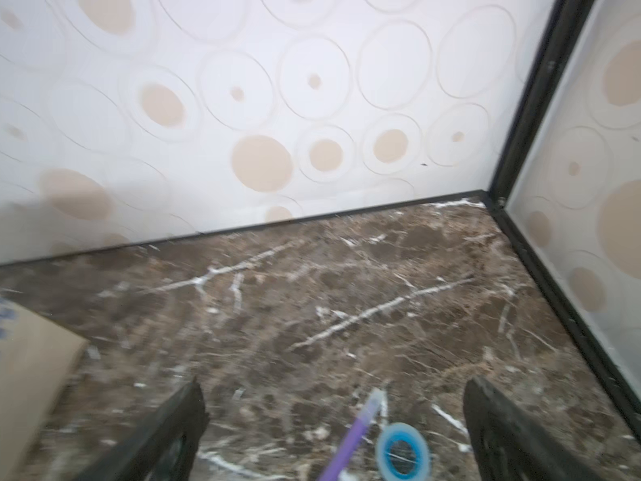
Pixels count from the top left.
tool-frame move to the blue tape roll located at column 404, row 450 ... right 6.7 centimeters; down 20.3 centimeters; forward 9.0 centimeters
the purple pen located at column 351, row 436 L/R ... right
gripper advance to level with the purple pen located at column 351, row 436 ... 10.2 centimeters
